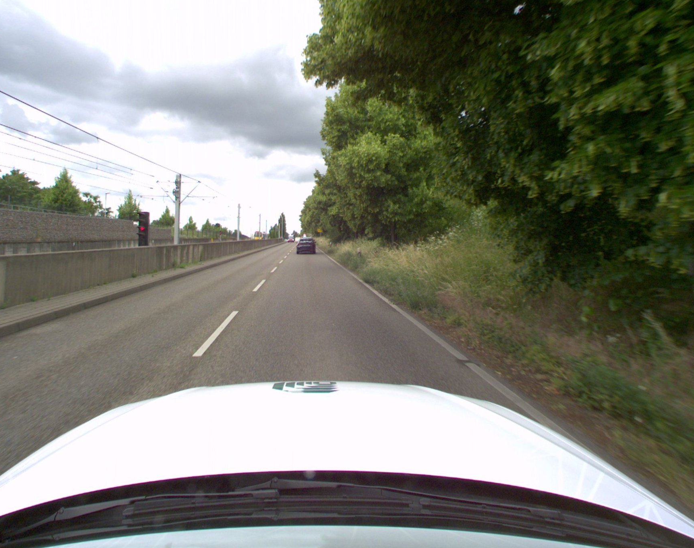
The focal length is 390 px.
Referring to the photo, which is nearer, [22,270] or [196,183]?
[22,270]

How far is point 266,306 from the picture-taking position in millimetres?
8625

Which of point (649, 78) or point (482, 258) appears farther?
point (482, 258)

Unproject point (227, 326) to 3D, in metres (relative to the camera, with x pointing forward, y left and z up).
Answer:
(6.58, 2.06, -0.88)

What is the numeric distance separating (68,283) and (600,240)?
11.0 meters

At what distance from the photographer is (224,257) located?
25.6m

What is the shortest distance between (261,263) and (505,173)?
19417 mm

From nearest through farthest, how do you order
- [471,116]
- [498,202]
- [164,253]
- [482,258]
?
1. [471,116]
2. [498,202]
3. [482,258]
4. [164,253]

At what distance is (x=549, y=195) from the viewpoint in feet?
16.0

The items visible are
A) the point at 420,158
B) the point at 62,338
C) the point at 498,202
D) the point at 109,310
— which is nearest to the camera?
the point at 62,338

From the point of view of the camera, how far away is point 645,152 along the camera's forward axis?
3.49 metres

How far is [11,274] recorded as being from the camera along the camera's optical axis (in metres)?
7.05

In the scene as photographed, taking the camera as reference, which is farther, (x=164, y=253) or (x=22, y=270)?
(x=164, y=253)

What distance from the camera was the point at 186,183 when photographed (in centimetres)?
3062

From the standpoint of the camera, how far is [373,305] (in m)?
9.08

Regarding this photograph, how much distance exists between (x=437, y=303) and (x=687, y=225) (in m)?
4.76

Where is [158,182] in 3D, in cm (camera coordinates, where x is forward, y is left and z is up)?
(3019, 1574, 744)

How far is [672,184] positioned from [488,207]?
3681 millimetres

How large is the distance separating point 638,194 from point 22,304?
1003 centimetres

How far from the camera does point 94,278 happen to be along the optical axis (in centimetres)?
1011

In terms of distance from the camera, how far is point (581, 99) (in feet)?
11.8

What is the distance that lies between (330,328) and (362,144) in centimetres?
1033

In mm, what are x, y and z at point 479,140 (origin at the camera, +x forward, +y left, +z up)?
(5058, -1645, 1688)
